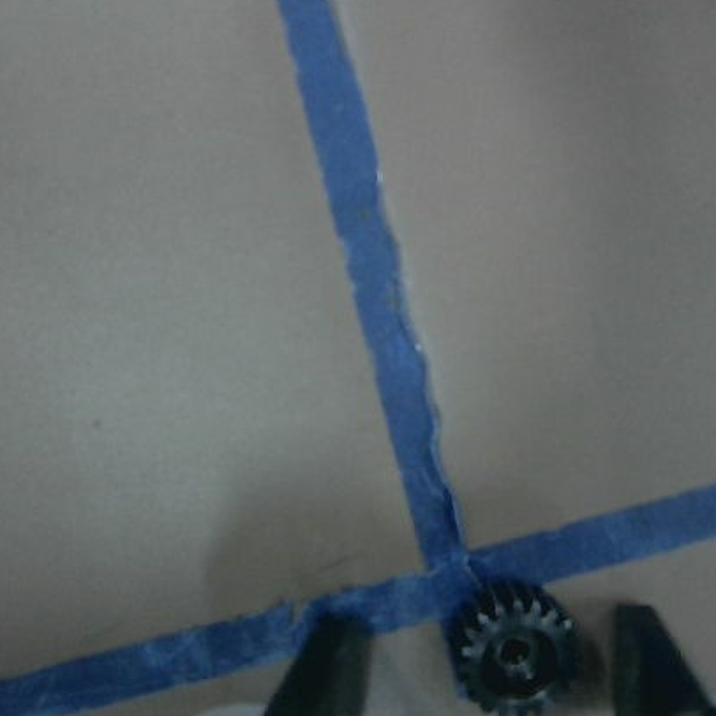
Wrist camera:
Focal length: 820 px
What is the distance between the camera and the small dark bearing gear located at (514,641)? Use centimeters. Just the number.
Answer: 14.5
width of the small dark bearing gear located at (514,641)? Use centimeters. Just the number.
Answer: 2.3
